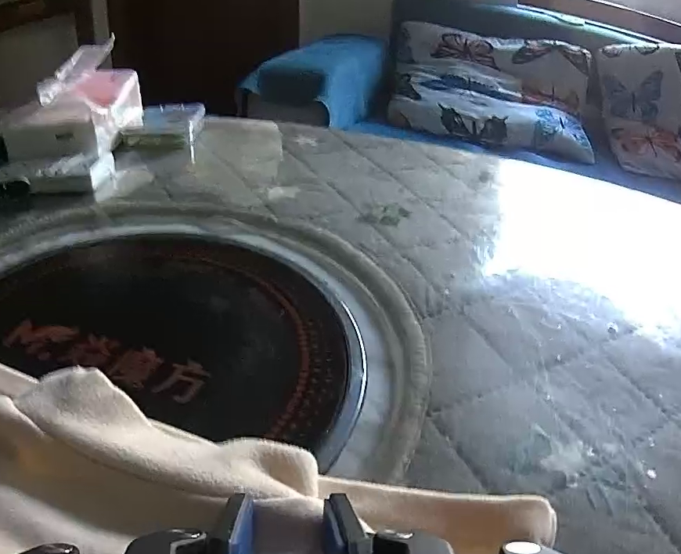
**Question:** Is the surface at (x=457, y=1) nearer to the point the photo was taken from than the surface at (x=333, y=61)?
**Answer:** No.

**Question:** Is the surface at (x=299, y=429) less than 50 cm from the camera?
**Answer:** Yes.

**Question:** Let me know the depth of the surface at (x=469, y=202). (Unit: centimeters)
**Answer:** 40.3 cm.

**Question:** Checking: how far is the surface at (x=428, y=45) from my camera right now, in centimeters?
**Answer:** 174.5 cm.

